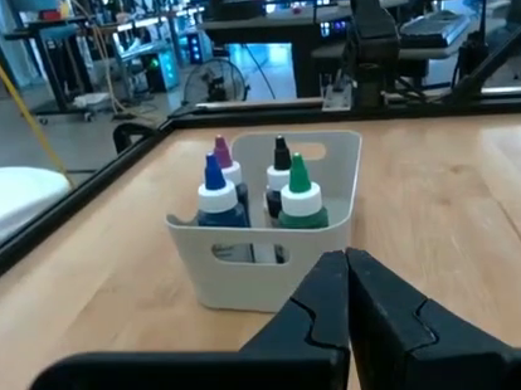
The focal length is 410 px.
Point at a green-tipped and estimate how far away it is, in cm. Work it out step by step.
Pixel: (297, 176)
Edge pixels: (300, 154), (300, 191)
Span in the image = 191 - 154 = 37 px
Real span ≈ 2.5 cm
Distance from the camera = focal length · real span / span in the image = 410 · 2.5 / 37 = 27.7 cm
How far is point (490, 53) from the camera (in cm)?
74.7
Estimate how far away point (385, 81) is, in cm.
71.7
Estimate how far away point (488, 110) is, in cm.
69.5
